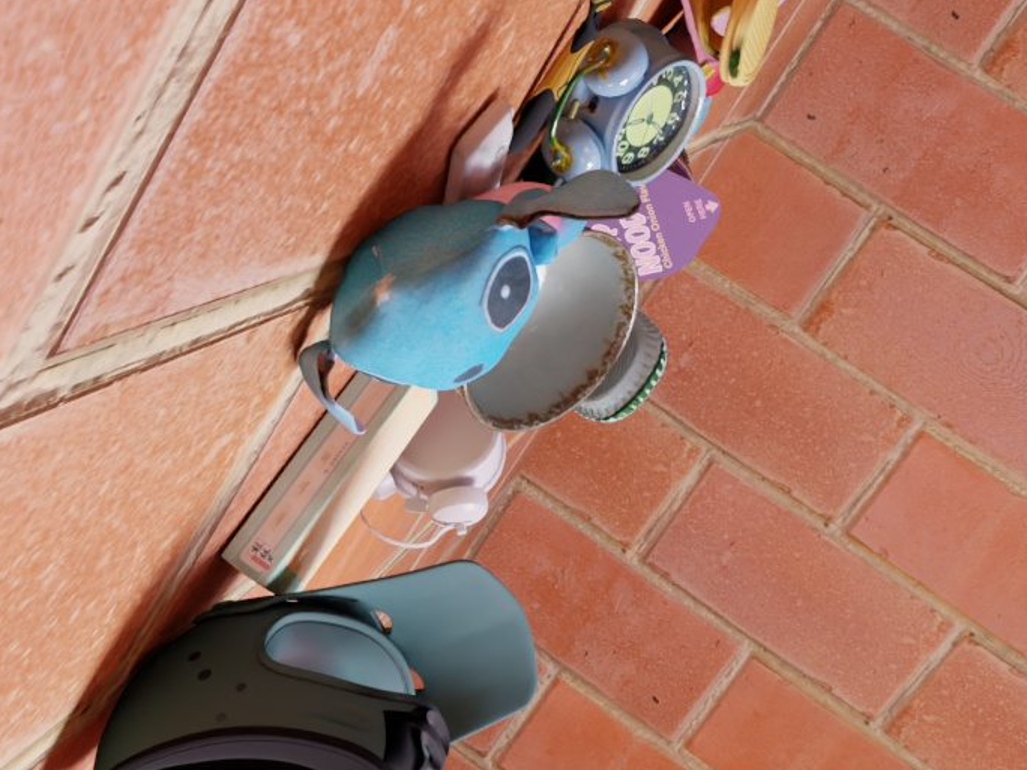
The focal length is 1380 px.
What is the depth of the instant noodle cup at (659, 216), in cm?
130.0
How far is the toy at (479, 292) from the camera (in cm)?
78.4
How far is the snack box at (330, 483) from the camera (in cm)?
99.1
